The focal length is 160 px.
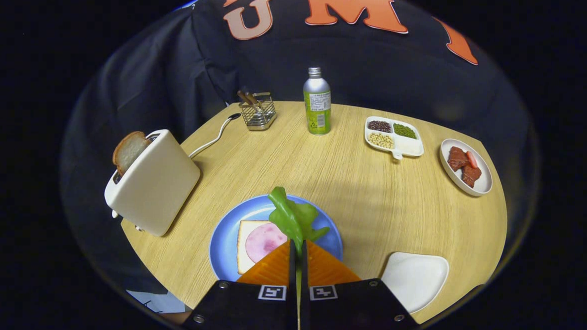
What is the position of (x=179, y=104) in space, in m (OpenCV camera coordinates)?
(-0.705, -0.448, 0.772)

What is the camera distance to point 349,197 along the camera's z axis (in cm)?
28.1

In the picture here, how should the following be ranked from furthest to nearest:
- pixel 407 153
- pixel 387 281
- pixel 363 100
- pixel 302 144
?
pixel 363 100
pixel 302 144
pixel 407 153
pixel 387 281

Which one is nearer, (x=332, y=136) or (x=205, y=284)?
(x=205, y=284)

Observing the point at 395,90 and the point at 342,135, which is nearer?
the point at 342,135

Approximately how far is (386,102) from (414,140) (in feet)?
0.967

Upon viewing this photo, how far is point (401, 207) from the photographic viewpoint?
24.2 centimetres

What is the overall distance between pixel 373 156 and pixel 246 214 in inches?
11.88

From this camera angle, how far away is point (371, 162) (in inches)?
13.05

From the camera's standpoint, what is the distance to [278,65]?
637mm

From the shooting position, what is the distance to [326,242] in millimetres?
211

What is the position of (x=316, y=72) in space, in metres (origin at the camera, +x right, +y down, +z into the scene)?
(0.048, -0.237, 0.309)

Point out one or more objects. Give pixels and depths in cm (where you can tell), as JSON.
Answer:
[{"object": "leafy greens", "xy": [295, 219]}, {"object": "blue plate", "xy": [224, 239], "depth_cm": 23.6}, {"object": "toaster", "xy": [152, 182]}]

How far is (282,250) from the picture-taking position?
0.116 meters

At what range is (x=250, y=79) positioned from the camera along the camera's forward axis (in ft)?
2.654

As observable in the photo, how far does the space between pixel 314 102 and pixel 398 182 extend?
0.272 m

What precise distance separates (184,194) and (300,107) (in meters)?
0.496

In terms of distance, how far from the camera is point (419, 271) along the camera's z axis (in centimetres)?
13.7
